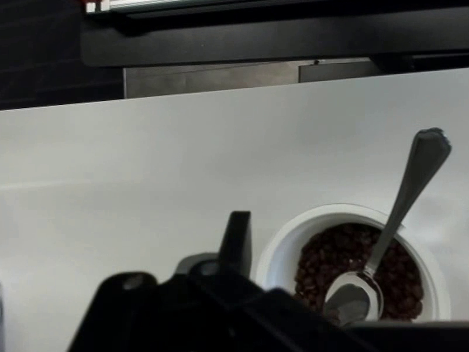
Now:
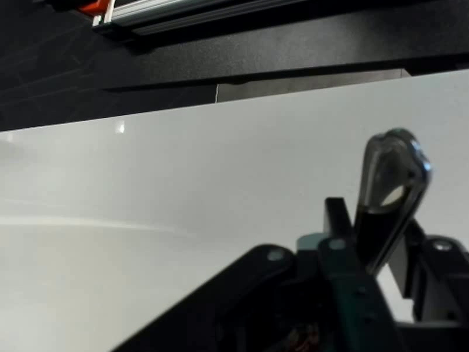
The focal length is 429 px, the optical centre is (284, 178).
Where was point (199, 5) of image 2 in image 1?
[205, 2]
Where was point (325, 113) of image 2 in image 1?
[339, 96]
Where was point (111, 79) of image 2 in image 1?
[103, 59]
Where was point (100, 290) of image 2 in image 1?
[156, 237]
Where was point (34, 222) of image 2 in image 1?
[59, 193]
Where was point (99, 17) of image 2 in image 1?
[93, 4]
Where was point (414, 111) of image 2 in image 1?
[401, 96]
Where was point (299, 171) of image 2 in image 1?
[324, 136]
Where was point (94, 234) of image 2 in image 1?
[137, 196]
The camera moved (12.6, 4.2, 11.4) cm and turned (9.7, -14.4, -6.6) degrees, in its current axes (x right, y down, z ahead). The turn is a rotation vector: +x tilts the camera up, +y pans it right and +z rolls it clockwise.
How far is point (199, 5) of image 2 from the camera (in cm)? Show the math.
In image 1: (205, 2)
Lens distortion: small
Without the rotation = (205, 2) rotated by (-9.7, 14.4, 6.6) degrees = (330, 82)
Shift in x = 330 - 199 = 131 px
Pixels from centre = 330 - 284 = 46 px
Depth = (focal length · move right - pixels from centre · move ahead) / shift = (429 · 12.6 - 46 · 11.4) / 131 = (5405.4 - 524.4) / 131 = 4881 / 131 = 37.3 cm
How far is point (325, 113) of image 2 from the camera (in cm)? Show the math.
In image 1: (339, 96)
Lens distortion: small
Without the rotation = (339, 96) rotated by (-9.7, 14.4, 6.6) degrees = (458, 180)
Shift in x = 458 - 325 = 133 px
Pixels from centre = 458 - 284 = 174 px
Depth = (focal length · move right - pixels from centre · move ahead) / shift = (429 · 12.6 - 174 · 11.4) / 133 = (5405.4 - 1983.6) / 133 = 3421.8 / 133 = 25.7 cm
